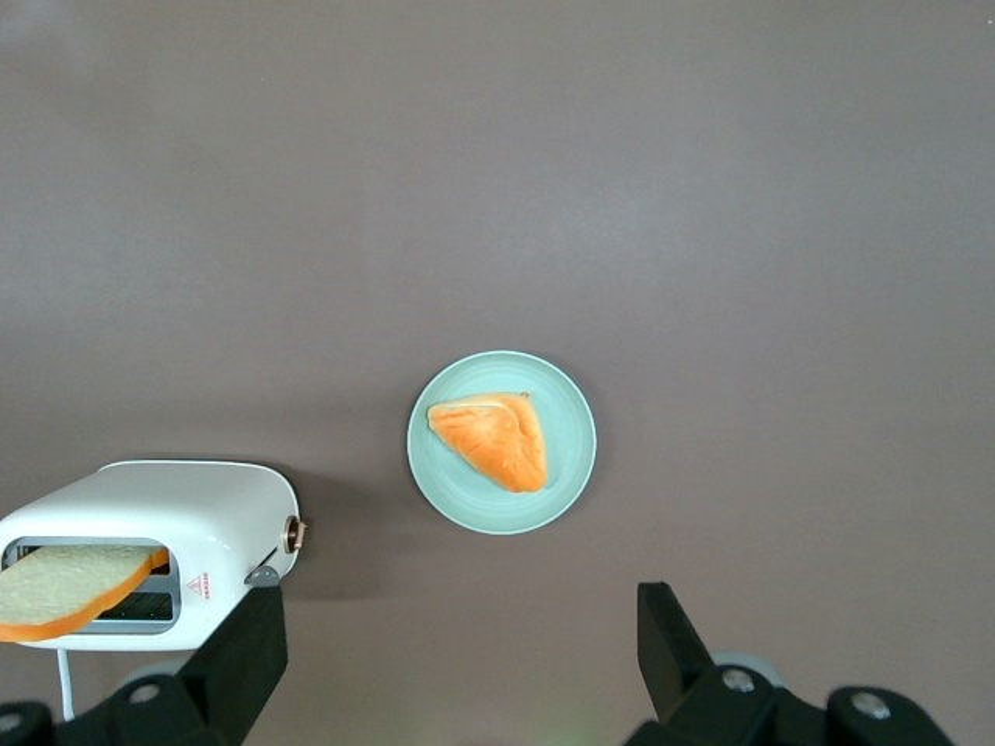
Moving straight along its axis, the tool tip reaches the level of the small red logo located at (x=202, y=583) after 33.3 centimetres.
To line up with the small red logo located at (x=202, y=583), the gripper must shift left.
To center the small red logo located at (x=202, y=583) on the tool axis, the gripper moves 25.0 centimetres to the left and 17.0 centimetres down.
